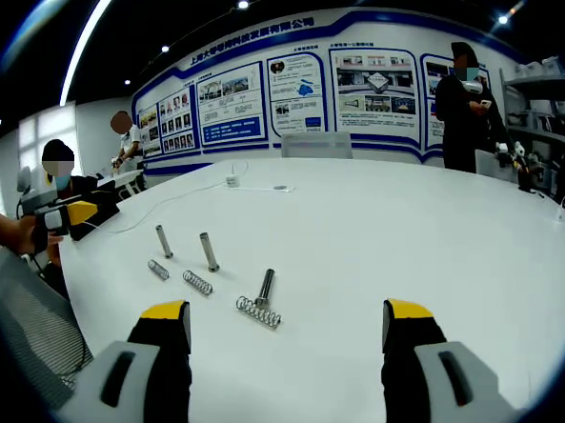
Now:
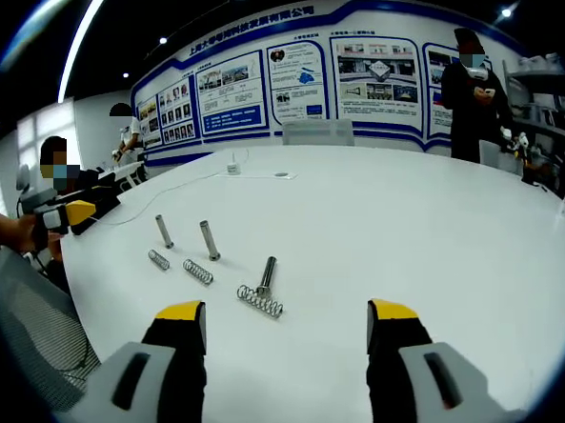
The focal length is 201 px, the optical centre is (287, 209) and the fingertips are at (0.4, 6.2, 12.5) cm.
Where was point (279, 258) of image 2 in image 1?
[277, 270]
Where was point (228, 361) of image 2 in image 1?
[226, 374]
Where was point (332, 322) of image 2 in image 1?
[330, 333]
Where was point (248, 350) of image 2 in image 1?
[246, 360]
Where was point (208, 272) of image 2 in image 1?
[207, 283]
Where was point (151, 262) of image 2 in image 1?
[151, 271]
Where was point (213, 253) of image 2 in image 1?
[213, 265]
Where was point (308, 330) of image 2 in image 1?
[305, 340]
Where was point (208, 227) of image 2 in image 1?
[208, 238]
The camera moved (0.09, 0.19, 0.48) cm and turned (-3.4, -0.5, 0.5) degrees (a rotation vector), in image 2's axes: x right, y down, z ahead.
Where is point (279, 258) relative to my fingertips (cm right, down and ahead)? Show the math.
Match in image 1: (277, 270)
Lens distortion: small
Corrected for the turn = (277, 270) rotated by (3.4, 0.5, -0.5) degrees = (279, 257)
Parallax in y = 257 − 258 = -1 px, too small to triangulate
Depth by eye ≈ 25.8 cm
Right of the camera ≈ -1.1 cm
Down from the camera ≈ 6.5 cm
Offset = (right, down, depth) − fingertips = (-1.1, 6.5, 25.8) − (0.4, 6.2, 12.5) = (-1.5, 0.3, 13.3) cm
Between the fingers? no
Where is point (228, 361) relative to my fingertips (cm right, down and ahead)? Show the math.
Match in image 1: (226, 374)
Lens distortion: too large to triangulate
Depth by eye ≈ 13.1 cm
Right of the camera ≈ -5.1 cm
Down from the camera ≈ 13.1 cm
Offset = (right, down, depth) − fingertips = (-5.1, 13.1, 13.1) − (0.4, 6.2, 12.5) = (-5.5, 6.9, 0.6) cm
Between the fingers? no
